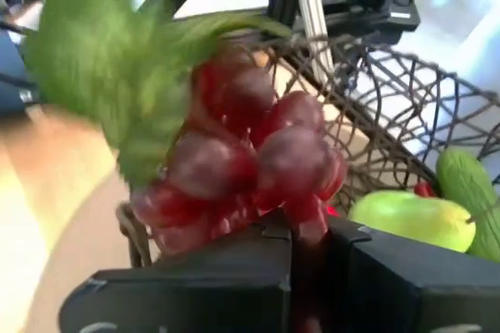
To grasp the red fruit at (212, 166), the gripper must open about 18 millimetres.
End to end, the red fruit at (212, 166) spans about 25 millimetres.
The green pear has a depth from the camera of 190 millimetres.
